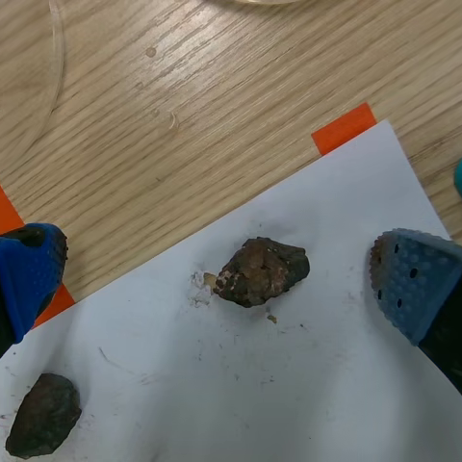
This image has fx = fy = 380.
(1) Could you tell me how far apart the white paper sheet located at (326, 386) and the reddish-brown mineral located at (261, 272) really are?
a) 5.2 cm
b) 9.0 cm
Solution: a
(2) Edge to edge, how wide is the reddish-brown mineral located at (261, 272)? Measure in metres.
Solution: 0.018 m
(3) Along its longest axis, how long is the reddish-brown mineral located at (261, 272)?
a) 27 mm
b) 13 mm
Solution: a
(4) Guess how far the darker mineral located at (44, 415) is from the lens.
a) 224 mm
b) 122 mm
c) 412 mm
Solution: b
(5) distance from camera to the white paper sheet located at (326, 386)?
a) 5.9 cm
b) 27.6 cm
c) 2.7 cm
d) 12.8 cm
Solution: d
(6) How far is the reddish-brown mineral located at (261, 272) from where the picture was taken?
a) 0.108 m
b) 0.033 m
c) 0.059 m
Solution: a
